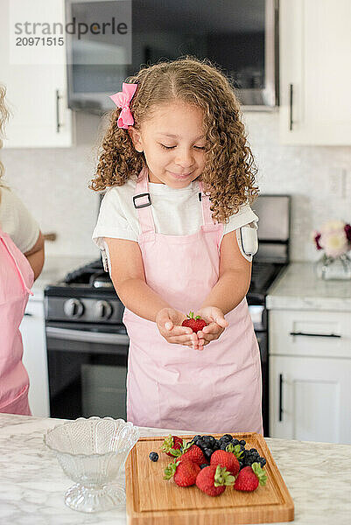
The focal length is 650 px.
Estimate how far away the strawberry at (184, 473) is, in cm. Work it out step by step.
Edge pixels: (164, 470), (200, 470)
Physical size ~ 5.5 cm
Size in pixels = 200 - 164 = 36 px
Distance = focal length * physical size / size in pixels = 650 * 5.5 / 36 = 99.3 cm
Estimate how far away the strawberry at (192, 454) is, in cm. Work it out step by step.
Edge pixels: (184, 453), (206, 463)
Physical size ~ 3.9 cm
Size in pixels = sqrt((206 - 184)**2 + (463 - 453)**2) = 24 px
Distance = focal length * physical size / size in pixels = 650 * 3.9 / 24 = 105.6 cm
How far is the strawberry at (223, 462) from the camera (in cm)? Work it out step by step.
Edge pixels: (211, 455), (240, 468)
Physical size ~ 4.8 cm
Size in pixels = sqrt((240 - 211)**2 + (468 - 455)**2) = 32 px
Distance = focal length * physical size / size in pixels = 650 * 4.8 / 32 = 97.5 cm
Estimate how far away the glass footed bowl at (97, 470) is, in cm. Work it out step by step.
Edge pixels: (92, 417), (92, 513)
Physical size ~ 15.4 cm
Size in pixels = 513 - 417 = 96 px
Distance = focal length * physical size / size in pixels = 650 * 15.4 / 96 = 104.3 cm
